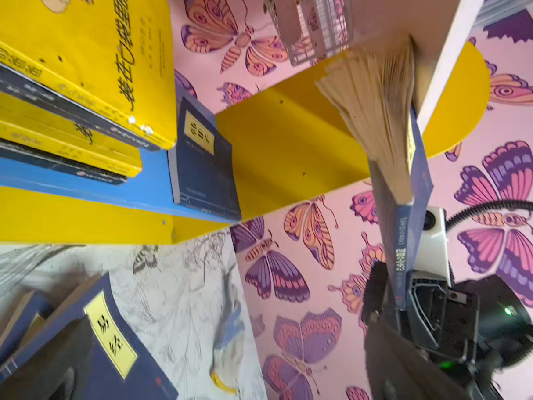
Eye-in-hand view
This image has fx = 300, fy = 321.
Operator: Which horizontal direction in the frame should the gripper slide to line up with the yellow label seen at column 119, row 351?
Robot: Left.
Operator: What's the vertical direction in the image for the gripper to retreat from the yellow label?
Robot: Up.
